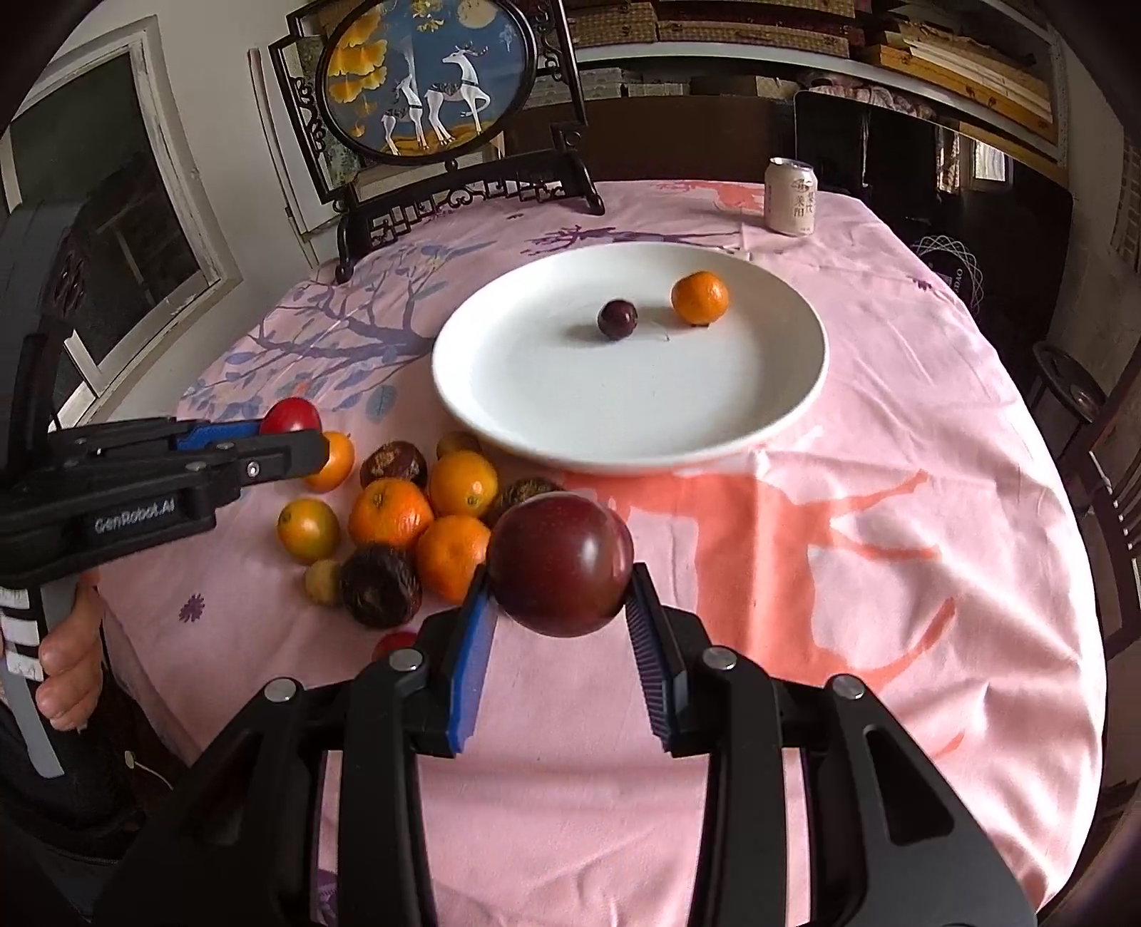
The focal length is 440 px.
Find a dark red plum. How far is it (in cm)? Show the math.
Position in the image: (562, 563)
Edges: (489, 545), (629, 581)
Size in the image = √((629 - 489)² + (581 - 545)²) = 145 px
Physical size ≈ 3.5 cm
Distance = focal length × physical size / size in the image = 440 × 3.5 / 145 = 10.6 cm
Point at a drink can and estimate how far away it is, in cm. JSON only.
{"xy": [791, 197], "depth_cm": 37.7}
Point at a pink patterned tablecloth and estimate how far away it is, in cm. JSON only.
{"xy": [855, 542], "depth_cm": 17.2}
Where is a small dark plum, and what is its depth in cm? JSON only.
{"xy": [617, 318], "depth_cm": 27.7}
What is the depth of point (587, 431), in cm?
24.1
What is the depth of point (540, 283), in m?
0.339
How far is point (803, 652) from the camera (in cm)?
14.7
